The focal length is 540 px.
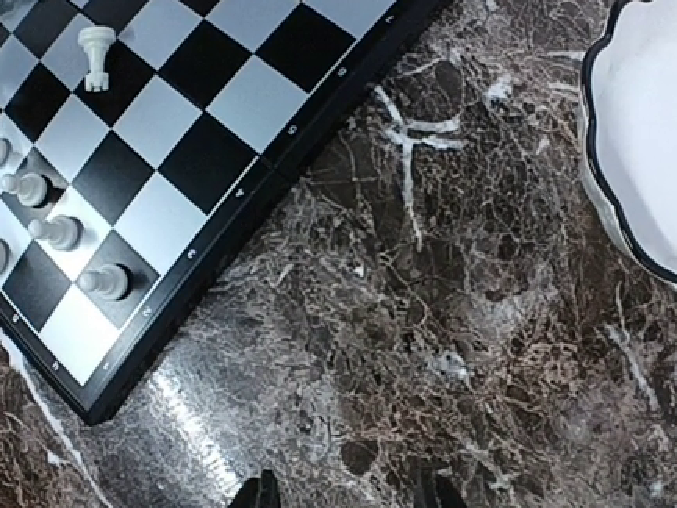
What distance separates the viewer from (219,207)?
214 mm

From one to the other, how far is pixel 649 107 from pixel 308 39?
154 millimetres

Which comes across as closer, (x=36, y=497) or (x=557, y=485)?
(x=557, y=485)

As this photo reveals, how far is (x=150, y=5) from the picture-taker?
22.3 cm

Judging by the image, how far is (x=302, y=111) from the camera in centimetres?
21.2

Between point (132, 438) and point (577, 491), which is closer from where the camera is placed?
point (577, 491)

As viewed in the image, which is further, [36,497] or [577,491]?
[36,497]

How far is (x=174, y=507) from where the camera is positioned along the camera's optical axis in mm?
225

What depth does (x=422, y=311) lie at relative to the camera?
0.718 ft

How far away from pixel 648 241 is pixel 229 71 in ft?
0.61

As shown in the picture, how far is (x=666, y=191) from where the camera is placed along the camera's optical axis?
0.666 feet

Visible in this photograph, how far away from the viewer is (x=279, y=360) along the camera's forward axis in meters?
0.22

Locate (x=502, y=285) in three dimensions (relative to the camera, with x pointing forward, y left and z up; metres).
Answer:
(0.216, -0.068, -0.013)

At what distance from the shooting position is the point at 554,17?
0.22 m

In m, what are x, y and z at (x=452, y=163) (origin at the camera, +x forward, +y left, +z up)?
(0.221, -0.048, 0.038)

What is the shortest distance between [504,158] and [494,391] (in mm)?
99

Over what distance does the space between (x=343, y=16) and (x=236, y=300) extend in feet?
0.43

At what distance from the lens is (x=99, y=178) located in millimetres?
220

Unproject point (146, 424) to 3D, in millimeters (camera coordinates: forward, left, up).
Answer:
(228, 88, -79)

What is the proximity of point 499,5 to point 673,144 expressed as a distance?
0.10 metres

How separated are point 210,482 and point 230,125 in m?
0.16
